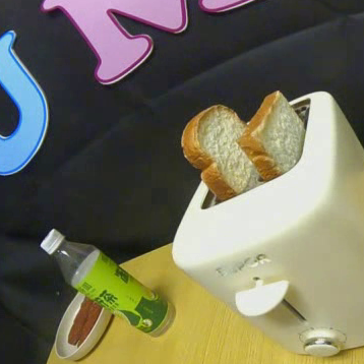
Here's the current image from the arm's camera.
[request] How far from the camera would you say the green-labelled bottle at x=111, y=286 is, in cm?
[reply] Somewhere near 38.3 cm.
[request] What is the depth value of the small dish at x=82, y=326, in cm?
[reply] Depth: 57.7 cm.
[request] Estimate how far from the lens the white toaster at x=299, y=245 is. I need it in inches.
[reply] About 6.2 in from the camera.
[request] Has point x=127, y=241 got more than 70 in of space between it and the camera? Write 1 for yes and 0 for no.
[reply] 0
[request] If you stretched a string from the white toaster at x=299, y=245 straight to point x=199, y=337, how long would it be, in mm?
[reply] About 262 mm, straight-line.
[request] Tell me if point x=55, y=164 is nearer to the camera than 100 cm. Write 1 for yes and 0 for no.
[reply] 1
